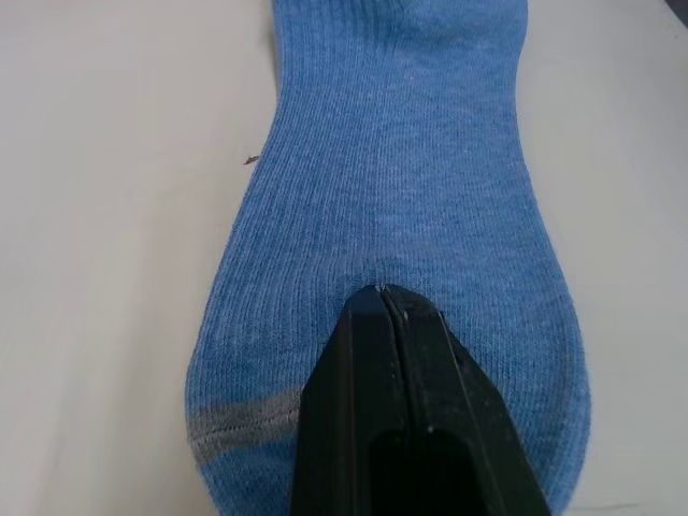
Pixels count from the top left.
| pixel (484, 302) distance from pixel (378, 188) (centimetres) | 4.1 |
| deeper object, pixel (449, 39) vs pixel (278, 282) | pixel (449, 39) |
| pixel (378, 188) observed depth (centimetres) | 11.6 |
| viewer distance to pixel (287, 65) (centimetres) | 14.0 |
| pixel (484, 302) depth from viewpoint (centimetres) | 9.6 |
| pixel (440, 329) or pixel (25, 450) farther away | pixel (25, 450) |
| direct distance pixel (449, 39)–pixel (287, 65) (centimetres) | 5.5 |
